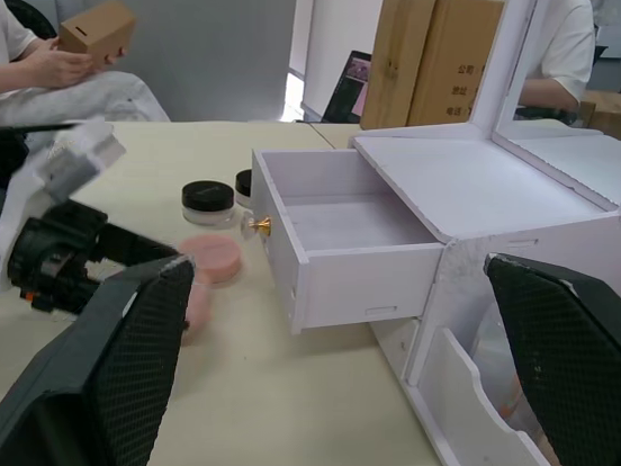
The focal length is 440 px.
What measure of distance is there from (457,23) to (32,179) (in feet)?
1.729

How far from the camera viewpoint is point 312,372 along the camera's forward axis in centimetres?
29.6

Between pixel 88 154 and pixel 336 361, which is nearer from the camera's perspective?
pixel 88 154

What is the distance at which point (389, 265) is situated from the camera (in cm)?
23.5

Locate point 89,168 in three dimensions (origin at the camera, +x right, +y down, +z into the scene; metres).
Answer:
(-0.121, -0.035, 0.237)

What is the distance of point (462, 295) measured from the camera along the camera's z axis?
25.2cm

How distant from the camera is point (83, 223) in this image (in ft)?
0.868

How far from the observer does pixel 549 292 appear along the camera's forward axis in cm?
8.1

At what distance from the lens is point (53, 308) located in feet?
0.828

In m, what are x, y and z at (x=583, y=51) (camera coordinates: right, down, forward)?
(0.758, -0.504, 1.215)

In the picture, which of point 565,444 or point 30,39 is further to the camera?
point 30,39

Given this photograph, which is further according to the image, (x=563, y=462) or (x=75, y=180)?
(x=75, y=180)

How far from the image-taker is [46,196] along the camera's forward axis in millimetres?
248

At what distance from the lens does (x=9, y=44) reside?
1175 millimetres

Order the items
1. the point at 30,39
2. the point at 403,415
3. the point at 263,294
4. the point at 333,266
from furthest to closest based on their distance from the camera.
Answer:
the point at 30,39
the point at 263,294
the point at 403,415
the point at 333,266

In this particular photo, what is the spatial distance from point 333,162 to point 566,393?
28.0 centimetres

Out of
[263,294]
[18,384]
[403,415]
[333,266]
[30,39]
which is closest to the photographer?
[18,384]

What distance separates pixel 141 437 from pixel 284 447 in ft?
0.642

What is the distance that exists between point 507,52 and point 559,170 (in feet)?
0.359

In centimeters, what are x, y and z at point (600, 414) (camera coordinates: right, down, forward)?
(4.5, 2.8, 6.8)

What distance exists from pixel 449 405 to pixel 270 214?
0.150m

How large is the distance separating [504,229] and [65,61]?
102.0 centimetres

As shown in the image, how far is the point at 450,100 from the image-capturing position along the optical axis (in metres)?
0.621
